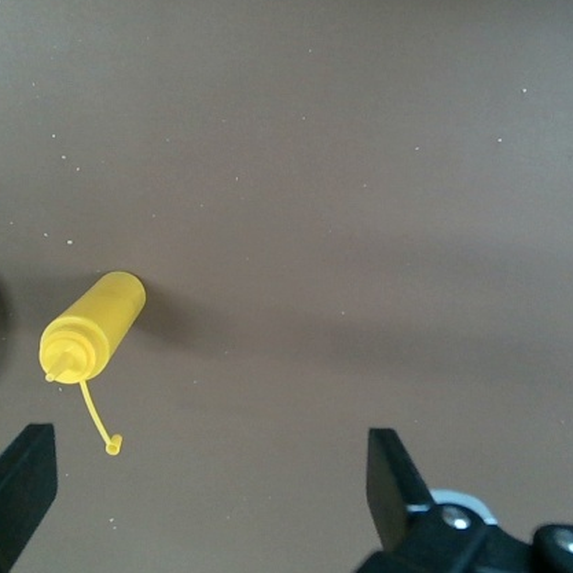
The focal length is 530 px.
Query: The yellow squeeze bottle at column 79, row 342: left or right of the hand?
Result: Pretty sure it's left.
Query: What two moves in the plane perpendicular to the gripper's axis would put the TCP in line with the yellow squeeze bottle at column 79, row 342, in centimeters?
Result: You'd move 10.2 cm left and 2.7 cm down.
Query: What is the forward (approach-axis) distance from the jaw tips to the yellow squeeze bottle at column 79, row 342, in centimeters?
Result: Around 18.8 cm to go.
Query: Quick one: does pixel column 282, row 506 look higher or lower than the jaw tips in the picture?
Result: Pixel column 282, row 506 is lower in the picture.
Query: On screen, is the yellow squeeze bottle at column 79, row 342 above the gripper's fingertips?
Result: Yes.
